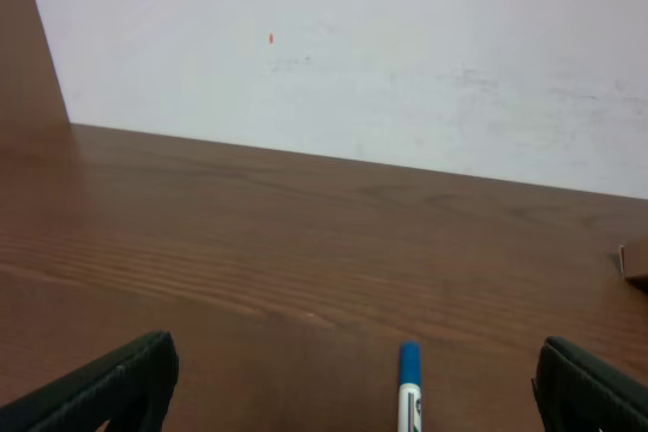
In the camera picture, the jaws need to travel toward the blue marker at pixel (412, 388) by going down.
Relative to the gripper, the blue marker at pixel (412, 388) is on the right.
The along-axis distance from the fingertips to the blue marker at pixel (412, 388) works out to 4 inches.
